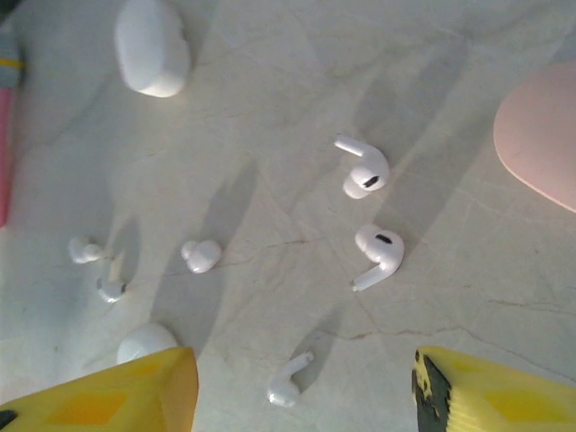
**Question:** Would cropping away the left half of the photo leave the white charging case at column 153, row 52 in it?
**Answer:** no

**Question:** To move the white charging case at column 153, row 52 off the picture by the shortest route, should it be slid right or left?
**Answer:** left

